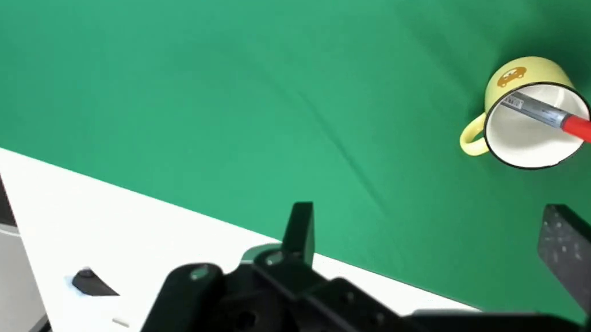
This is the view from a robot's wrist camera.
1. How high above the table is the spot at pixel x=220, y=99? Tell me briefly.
It's 0 mm up.
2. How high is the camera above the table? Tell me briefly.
It's 464 mm up.
